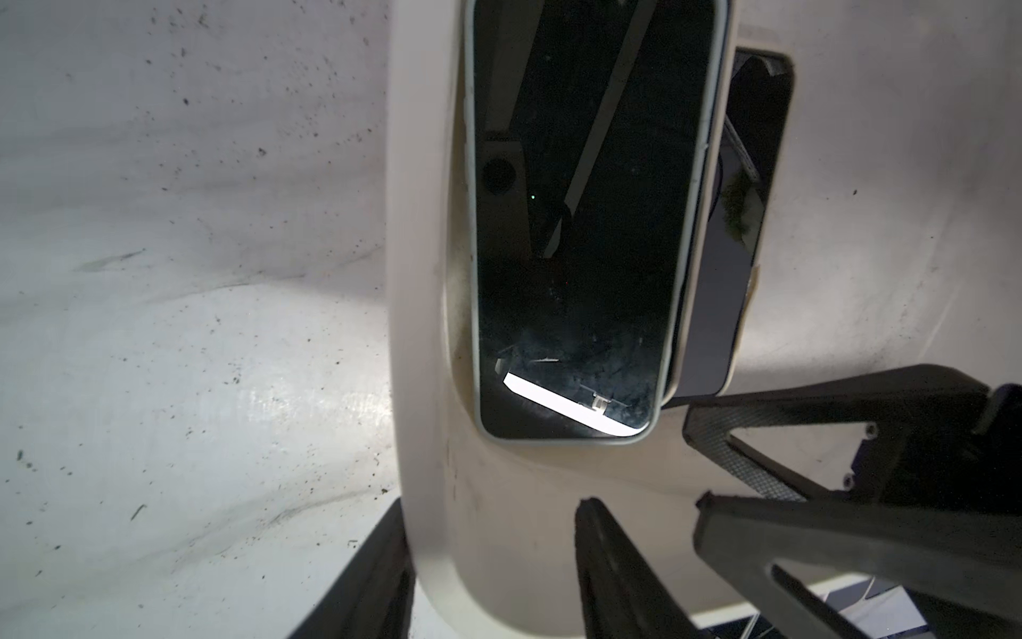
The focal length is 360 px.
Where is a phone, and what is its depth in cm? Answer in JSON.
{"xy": [591, 78], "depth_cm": 11.0}
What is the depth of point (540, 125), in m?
0.113
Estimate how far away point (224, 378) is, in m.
0.131
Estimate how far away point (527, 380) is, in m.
0.140
